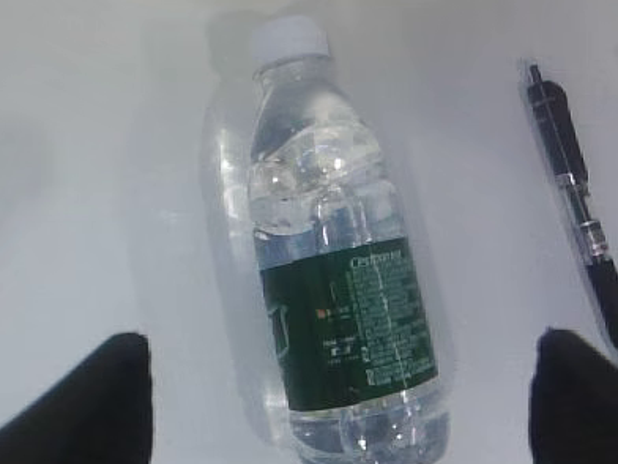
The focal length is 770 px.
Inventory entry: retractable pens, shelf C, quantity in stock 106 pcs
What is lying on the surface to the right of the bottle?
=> A black pen is lying to the right of the bottle.
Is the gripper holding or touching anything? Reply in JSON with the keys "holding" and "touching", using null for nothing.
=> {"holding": null, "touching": null}
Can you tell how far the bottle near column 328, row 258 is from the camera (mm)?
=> 278 mm
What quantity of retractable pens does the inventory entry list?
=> 106 pcs
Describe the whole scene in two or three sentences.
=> A clear plastic bottle with a white cap and a dark green label lies on a pale, plain surface. A black pen with a clear section lies near the right edge. Two dark, blurry gripper fingers show at the lower left and lower right corners.
